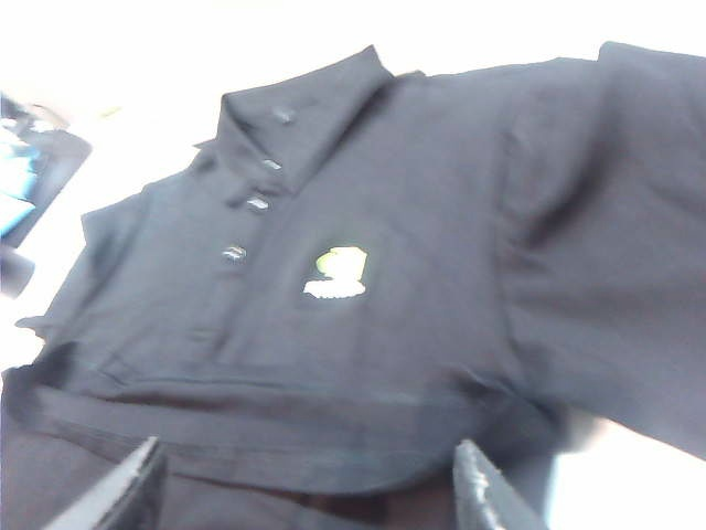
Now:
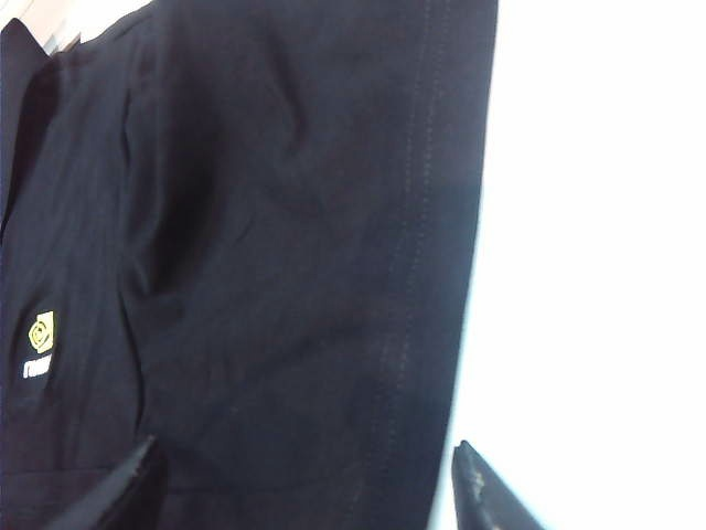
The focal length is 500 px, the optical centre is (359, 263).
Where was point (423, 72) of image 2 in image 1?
out of view
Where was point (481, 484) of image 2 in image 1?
on the gripper
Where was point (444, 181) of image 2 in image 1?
out of view
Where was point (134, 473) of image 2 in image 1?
on the gripper
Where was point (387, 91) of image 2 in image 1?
out of view
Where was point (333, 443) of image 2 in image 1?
out of view
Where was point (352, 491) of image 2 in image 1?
out of view
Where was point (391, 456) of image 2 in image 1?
out of view
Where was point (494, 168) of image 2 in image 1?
out of view
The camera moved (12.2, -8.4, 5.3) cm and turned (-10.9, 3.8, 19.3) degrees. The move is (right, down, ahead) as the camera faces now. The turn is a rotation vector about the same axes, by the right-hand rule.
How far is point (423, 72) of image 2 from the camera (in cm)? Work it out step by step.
Same point in image 1: out of view, so can't triangulate
Estimated depth ≈ 13.5 cm
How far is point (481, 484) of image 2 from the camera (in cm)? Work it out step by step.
Same point in image 1: it moves with the camera, so can't triangulate
Estimated depth ≈ 8.4 cm
